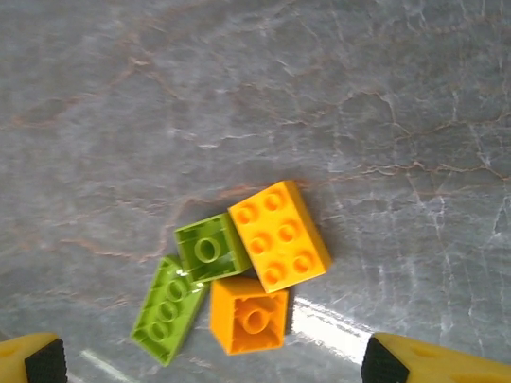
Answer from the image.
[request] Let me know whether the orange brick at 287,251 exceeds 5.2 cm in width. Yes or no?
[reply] no
